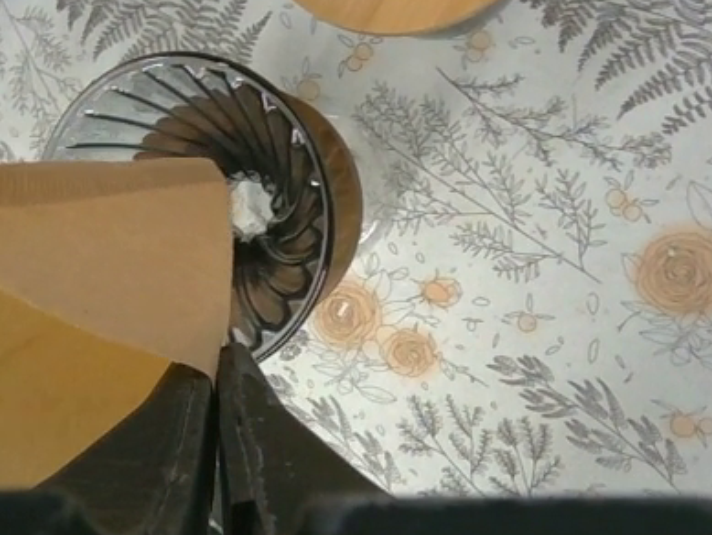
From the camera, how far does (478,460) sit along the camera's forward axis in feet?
1.495

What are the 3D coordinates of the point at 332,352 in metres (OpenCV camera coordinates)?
(-0.016, 0.049, 0.464)

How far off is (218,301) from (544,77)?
316 millimetres

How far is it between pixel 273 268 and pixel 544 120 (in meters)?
0.186

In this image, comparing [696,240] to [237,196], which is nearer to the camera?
[237,196]

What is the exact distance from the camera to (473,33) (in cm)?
42.5

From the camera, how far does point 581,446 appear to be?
0.443 meters

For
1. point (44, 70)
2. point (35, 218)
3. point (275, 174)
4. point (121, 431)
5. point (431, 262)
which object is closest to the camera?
point (121, 431)

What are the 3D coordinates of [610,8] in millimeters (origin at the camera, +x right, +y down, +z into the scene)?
(122, -127, 411)

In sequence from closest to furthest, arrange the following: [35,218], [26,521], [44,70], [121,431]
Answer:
1. [26,521]
2. [121,431]
3. [35,218]
4. [44,70]

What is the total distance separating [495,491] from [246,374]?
0.370 m

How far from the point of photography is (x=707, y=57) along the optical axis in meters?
0.406

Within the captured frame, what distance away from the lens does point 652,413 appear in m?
0.434

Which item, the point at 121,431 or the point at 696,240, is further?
the point at 696,240

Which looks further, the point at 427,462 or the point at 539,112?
the point at 427,462

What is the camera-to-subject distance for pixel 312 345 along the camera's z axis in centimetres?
46.6

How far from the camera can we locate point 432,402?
1.497 ft

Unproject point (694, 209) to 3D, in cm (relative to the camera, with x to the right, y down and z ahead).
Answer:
(16.1, -2.8, 41.7)

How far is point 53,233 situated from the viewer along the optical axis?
161 millimetres

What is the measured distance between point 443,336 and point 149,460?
1.227 feet

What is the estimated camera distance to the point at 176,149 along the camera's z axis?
317mm

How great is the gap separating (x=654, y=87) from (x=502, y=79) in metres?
0.071

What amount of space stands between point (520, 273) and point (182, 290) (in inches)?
12.27
